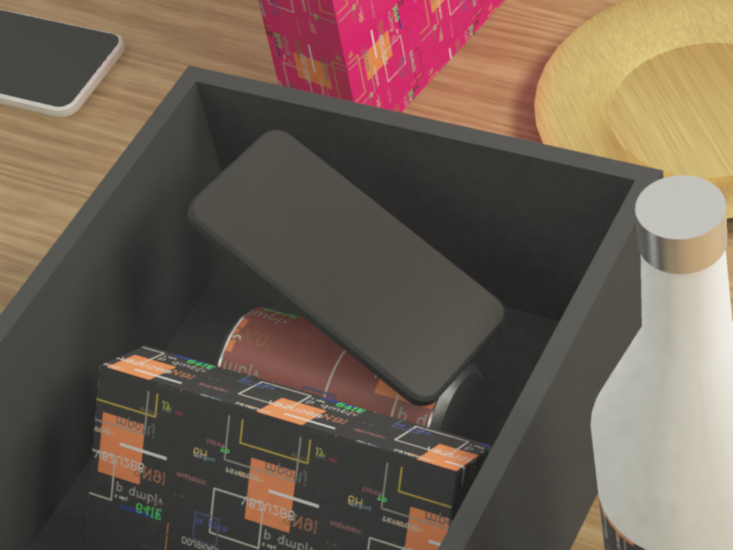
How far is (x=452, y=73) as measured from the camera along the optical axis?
3.917 ft

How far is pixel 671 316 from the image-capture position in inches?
27.36

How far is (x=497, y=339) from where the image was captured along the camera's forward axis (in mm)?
1043

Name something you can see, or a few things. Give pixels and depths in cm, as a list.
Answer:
- phone (348,266): 95.2 cm

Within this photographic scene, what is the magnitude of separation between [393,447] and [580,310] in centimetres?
10.3

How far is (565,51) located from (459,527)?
426 mm

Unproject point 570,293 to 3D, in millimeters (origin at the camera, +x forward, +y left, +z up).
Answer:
(1026, -104, -10)

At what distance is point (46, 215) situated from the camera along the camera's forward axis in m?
1.163

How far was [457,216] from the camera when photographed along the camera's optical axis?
3.352 feet

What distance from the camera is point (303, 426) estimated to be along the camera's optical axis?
2.928 feet

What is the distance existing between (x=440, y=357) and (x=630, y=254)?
0.328ft

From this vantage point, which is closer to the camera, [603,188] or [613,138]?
[603,188]

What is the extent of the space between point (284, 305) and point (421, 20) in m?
0.195

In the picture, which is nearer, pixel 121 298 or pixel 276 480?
pixel 276 480

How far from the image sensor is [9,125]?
1.223 m

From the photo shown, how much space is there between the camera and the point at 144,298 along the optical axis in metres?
1.043

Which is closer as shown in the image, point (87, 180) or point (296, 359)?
point (296, 359)

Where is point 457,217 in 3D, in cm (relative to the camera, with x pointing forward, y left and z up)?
(102.2, -4.6, 2.9)
